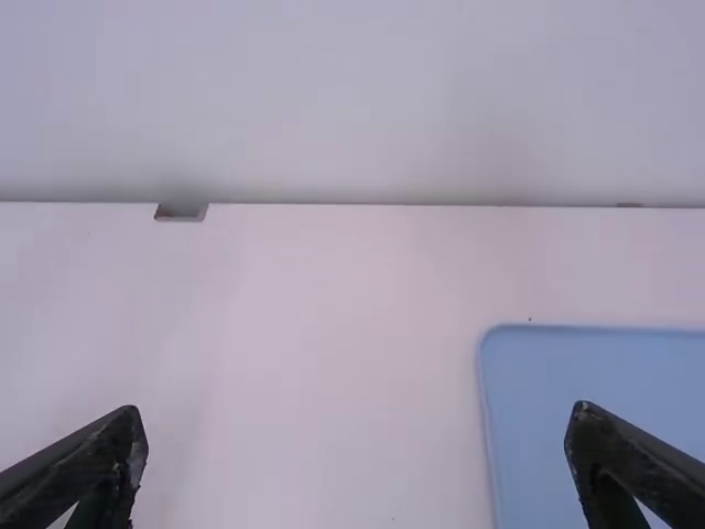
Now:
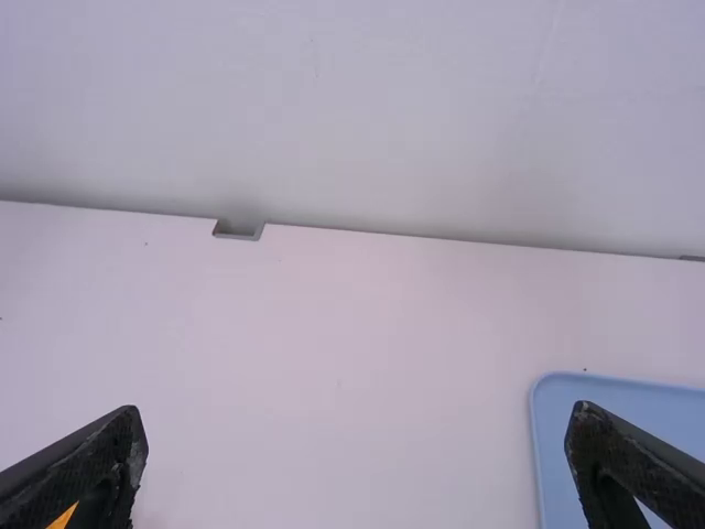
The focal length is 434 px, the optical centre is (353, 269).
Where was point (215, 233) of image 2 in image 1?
[157, 216]
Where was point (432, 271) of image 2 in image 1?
[378, 237]
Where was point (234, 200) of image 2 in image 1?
[173, 181]
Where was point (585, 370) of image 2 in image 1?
[530, 320]
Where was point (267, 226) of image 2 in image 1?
[211, 206]
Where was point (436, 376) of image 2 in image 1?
[386, 339]
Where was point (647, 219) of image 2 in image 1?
[582, 170]
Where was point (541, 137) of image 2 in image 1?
[472, 93]
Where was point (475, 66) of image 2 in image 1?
[397, 24]
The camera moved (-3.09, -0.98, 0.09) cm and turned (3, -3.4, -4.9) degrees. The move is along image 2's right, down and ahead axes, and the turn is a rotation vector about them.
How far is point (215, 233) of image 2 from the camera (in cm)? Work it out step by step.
In image 1: (157, 216)
Lens distortion: small
Corrected for the turn = (157, 216) rotated by (-3, 3.4, 4.9) degrees = (192, 225)
Shift in x = 192 − 215 = -23 px
Pixels from centre = 192 − 353 = -161 px
Depth = (focal length × move right − pixels from centre × move ahead) ÷ shift = (434 × (-3.09) − (-161) × 0.09) ÷ (-23) = (-1341.06 − (-14.49)) ÷ (-23) = -1326.57 ÷ (-23) = 57.7 cm
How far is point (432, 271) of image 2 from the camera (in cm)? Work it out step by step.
In image 1: (378, 237)
Lens distortion: small
Corrected for the turn = (378, 237) rotated by (-3, 3.4, 4.9) degrees = (406, 263)
Shift in x = 406 − 432 = -26 px
Pixels from centre = 406 − 353 = 53 px
Depth = (focal length × move right − pixels from centre × move ahead) ÷ shift = (434 × (-3.09) − 53 × 0.09) ÷ (-26) = (-1341.06 − 4.77) ÷ (-26) = -1345.83 ÷ (-26) = 51.8 cm
